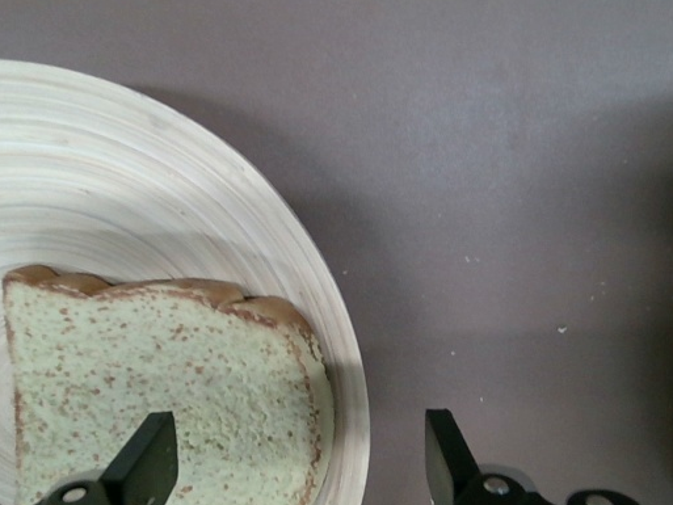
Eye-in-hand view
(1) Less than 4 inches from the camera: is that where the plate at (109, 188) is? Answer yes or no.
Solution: No
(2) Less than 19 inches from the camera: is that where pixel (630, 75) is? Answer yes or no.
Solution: Yes
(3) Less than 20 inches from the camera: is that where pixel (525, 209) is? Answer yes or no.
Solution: Yes
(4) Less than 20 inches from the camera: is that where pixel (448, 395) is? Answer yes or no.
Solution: Yes
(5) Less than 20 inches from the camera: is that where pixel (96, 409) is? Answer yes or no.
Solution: Yes
